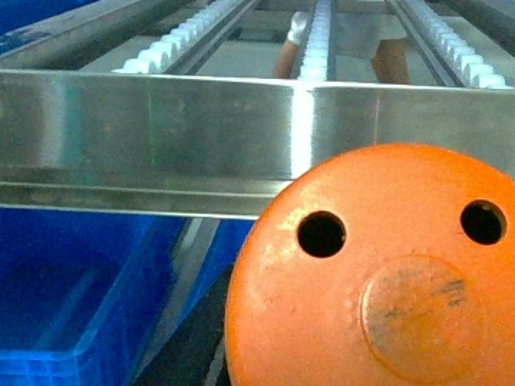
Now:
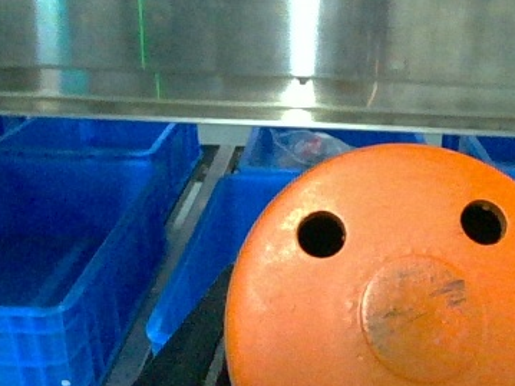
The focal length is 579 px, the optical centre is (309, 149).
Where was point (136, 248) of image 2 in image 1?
[145, 284]
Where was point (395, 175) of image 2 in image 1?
moved
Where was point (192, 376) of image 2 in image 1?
on the gripper
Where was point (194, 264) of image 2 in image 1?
hidden
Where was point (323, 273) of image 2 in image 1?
moved
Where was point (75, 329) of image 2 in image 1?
[88, 370]
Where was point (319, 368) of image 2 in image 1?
moved
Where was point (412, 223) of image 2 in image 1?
moved
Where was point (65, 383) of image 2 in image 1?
out of view
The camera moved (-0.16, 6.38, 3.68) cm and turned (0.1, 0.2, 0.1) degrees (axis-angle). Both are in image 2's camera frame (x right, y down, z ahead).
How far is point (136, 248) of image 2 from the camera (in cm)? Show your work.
In image 1: (145, 284)
Lens distortion: small
With the camera's turn undone = (145, 284) rotated by (-0.1, -0.2, -0.1) degrees = (143, 285)
Shift in y = 285 - 248 = 37 px
Pixels from centre = 285 - 149 = 136 px
Depth = (focal length * move down - pixels from centre * move ahead) / shift = (579 * 6.38 - 136 * 3.68) / 37 = (3694.02 - 500.48) / 37 = 3193.54 / 37 = 86.3 cm
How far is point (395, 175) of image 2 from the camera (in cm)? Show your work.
In image 1: it moved, so can't triangulate
Depth ≈ 7.1 cm
